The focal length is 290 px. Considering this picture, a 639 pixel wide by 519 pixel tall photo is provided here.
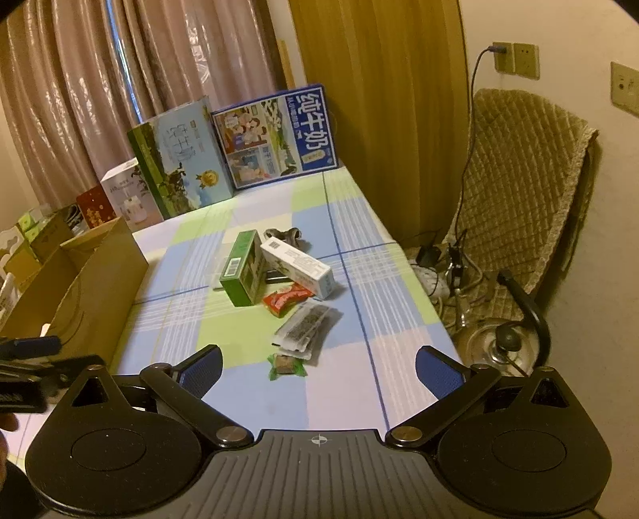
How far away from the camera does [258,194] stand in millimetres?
719

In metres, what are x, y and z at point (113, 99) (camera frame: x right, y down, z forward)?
(-1.128, -0.979, 1.144)

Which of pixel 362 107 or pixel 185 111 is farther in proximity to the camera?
pixel 362 107

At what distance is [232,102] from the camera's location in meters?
1.34

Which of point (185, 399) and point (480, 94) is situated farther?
point (480, 94)

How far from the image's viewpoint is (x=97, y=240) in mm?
505

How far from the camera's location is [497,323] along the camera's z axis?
473mm

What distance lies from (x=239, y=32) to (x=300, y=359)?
5.281 ft

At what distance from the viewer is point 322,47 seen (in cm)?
61.6

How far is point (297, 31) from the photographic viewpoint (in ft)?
1.90

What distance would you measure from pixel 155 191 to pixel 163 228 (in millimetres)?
102

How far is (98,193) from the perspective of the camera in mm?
645

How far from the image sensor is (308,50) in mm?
619

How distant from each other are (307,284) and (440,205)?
2.570ft

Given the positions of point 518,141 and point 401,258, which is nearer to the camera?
point 401,258

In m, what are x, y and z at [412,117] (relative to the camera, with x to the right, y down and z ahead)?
(0.283, -0.477, 0.775)

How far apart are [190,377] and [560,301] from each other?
2.852 ft

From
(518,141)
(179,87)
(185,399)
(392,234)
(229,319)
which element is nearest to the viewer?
(185,399)

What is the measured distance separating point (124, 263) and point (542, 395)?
60.4cm

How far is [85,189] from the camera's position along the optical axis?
136.9 centimetres

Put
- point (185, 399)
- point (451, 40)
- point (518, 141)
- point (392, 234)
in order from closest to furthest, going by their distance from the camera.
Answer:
1. point (185, 399)
2. point (518, 141)
3. point (451, 40)
4. point (392, 234)

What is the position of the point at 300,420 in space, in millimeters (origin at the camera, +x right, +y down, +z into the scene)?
(-18, 146, 278)

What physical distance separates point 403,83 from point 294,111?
1.138 ft
